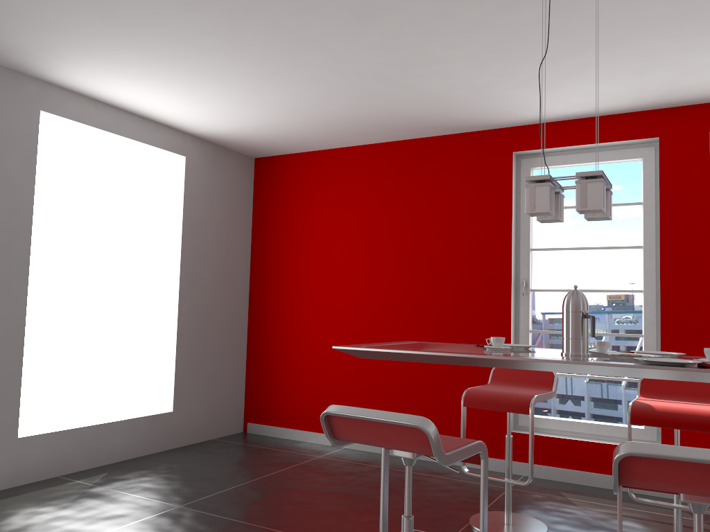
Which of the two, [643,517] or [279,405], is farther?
[279,405]

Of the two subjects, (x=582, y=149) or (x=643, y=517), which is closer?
(x=643, y=517)

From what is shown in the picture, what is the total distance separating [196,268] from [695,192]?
3819 mm

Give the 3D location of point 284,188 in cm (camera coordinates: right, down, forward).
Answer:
(-66, -72, 573)

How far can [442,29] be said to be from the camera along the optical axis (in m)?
3.14

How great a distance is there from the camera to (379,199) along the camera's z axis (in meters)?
5.23

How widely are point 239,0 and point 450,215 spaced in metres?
2.53

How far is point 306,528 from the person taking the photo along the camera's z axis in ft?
10.7

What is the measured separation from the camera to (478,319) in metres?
4.72

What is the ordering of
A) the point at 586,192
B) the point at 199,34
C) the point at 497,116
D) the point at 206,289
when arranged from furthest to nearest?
the point at 206,289 → the point at 497,116 → the point at 199,34 → the point at 586,192

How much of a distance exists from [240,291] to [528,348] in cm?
341

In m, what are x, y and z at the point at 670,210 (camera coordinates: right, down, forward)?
(2.12, -0.37, 4.13)

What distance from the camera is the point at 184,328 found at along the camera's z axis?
5103mm

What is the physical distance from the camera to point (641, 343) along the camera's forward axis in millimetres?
4267

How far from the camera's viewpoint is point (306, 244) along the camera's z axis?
18.2 ft

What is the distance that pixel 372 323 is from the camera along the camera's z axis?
5167mm

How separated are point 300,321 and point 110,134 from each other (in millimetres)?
2206

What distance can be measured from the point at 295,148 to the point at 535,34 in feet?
9.16

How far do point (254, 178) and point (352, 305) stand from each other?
1.65m

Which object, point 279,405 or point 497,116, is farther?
point 279,405

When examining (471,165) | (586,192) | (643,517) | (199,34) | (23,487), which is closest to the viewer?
(586,192)

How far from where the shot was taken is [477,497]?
12.7 feet

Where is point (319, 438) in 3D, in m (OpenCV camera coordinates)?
(-0.31, 1.49, 5.31)
